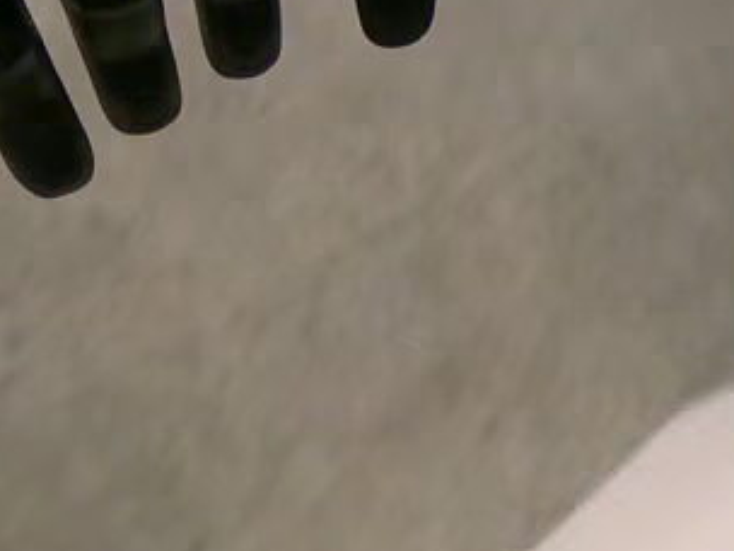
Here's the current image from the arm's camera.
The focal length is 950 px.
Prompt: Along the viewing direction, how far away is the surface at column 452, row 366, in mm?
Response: In camera coordinates, the surface at column 452, row 366 has a depth of 807 millimetres.

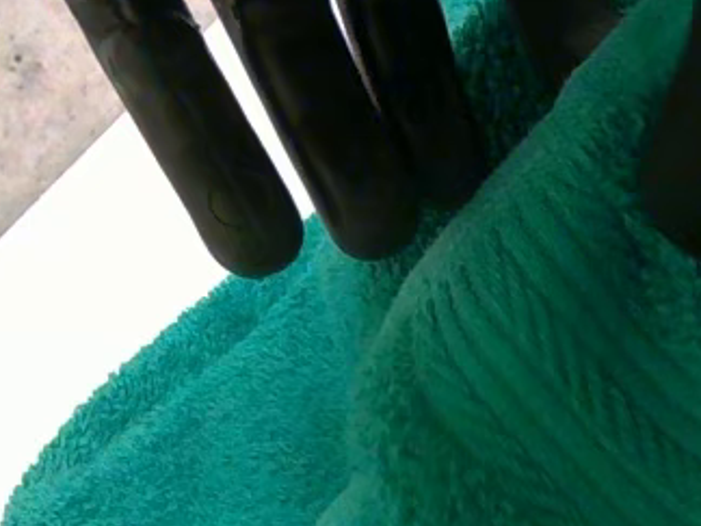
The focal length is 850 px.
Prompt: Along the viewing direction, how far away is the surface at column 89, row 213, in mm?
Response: In camera coordinates, the surface at column 89, row 213 has a depth of 518 millimetres.

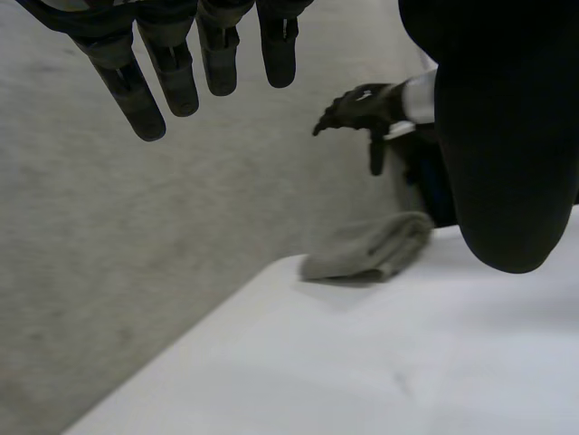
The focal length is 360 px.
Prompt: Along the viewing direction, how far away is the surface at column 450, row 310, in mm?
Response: In camera coordinates, the surface at column 450, row 310 has a depth of 434 millimetres.

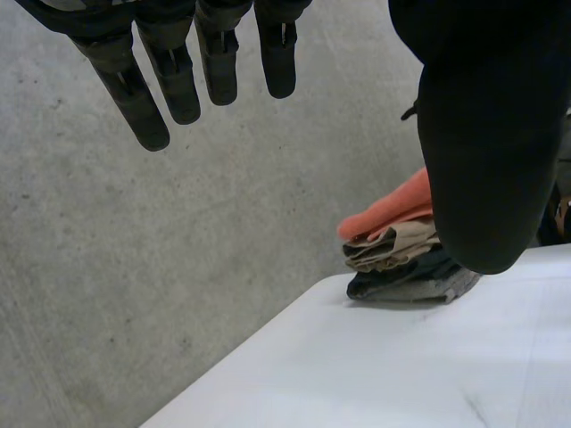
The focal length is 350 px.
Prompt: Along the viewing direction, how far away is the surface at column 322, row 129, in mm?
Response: In camera coordinates, the surface at column 322, row 129 has a depth of 1141 millimetres.

